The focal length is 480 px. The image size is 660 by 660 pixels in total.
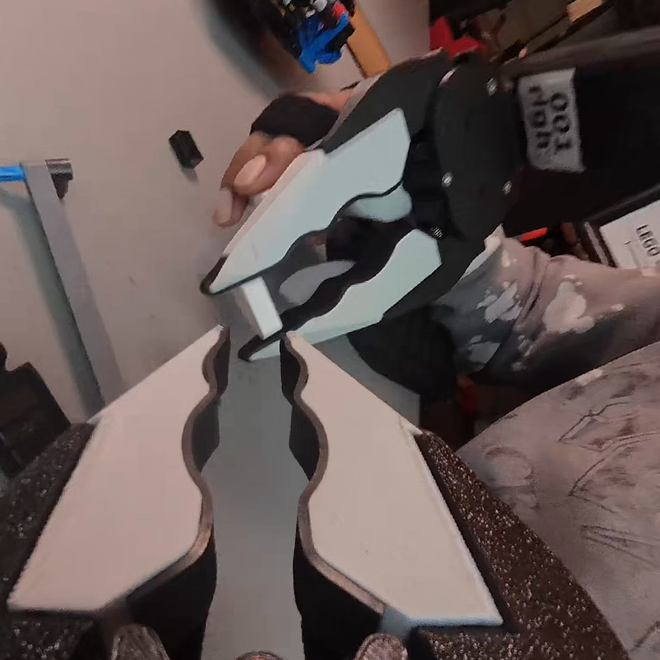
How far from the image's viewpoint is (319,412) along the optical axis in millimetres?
100

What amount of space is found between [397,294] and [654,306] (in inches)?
10.52

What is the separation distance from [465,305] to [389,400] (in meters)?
0.110

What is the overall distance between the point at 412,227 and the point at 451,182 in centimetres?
2.4

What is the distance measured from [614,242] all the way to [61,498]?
2.503 ft

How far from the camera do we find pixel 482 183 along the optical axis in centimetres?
23.2

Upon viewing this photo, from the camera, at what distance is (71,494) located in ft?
0.235

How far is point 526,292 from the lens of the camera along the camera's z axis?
1.406 feet

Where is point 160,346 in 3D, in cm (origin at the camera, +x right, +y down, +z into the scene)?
(-7.0, 0.8, 18.4)

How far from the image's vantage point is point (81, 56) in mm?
214

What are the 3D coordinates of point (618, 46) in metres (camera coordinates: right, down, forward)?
(0.094, -0.093, 0.192)

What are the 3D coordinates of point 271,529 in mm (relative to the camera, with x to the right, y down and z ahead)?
(-26, 87, 195)

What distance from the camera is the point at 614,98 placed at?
19.3 cm

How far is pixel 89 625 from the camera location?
0.053m

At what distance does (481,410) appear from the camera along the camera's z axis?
0.452m

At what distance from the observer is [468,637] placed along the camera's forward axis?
2.37 inches
